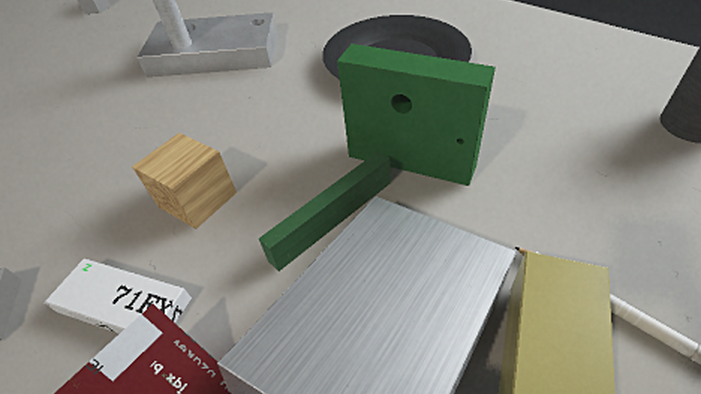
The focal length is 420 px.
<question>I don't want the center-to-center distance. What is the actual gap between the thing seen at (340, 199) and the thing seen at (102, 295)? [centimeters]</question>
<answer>5</answer>
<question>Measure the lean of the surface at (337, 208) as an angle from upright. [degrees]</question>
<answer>1</answer>
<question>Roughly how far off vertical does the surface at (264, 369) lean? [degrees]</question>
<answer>80</answer>
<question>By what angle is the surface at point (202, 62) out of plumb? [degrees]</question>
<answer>0</answer>
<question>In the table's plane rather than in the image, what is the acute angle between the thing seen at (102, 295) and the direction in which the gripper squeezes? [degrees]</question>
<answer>19</answer>
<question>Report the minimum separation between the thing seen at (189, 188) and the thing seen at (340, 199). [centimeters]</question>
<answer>6</answer>
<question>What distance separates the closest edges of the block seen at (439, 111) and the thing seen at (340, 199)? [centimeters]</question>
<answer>1</answer>
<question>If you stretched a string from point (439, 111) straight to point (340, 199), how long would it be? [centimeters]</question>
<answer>8</answer>
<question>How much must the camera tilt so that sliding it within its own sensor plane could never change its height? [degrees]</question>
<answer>43</answer>
